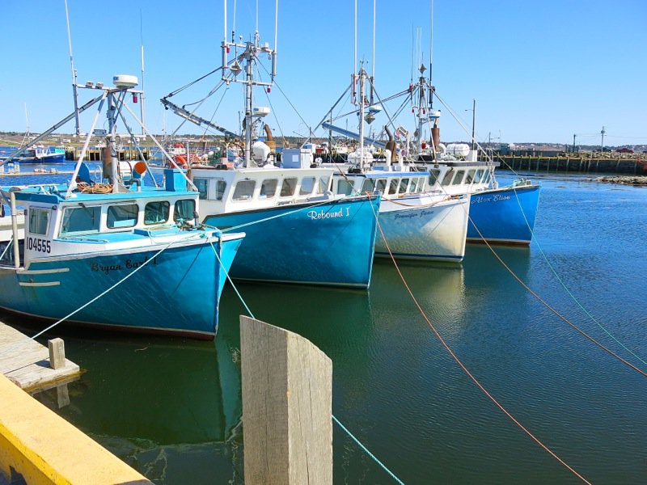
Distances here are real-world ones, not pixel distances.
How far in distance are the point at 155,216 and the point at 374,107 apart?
10.6m

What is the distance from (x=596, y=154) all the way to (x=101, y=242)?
82279mm

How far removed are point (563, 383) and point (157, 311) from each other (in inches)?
266

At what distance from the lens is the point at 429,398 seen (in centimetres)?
811

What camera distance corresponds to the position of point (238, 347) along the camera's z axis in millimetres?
10180

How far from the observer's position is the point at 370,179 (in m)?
16.5

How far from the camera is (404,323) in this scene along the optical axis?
1176 cm

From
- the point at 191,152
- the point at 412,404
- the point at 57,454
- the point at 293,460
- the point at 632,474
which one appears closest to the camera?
the point at 293,460

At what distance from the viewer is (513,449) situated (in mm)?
6805

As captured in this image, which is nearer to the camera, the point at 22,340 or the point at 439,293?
the point at 22,340

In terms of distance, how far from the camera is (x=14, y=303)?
33.2 feet

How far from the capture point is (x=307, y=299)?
13.2 metres

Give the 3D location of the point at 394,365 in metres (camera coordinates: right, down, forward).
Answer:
(1.22, 2.13, 9.44)

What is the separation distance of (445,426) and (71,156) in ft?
257

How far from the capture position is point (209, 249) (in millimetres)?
9125

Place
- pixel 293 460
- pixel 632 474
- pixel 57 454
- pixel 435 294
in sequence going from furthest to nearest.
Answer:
pixel 435 294, pixel 632 474, pixel 57 454, pixel 293 460

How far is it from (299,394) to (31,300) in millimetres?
8861

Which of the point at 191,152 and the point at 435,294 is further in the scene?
the point at 191,152

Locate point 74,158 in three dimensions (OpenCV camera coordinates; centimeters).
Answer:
(-3275, -1102, 7206)

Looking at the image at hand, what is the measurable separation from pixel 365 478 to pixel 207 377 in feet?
11.8

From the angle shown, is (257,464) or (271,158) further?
(271,158)

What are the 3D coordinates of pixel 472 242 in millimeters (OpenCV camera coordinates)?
(5731, -16, 21016)

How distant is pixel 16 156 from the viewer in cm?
1116
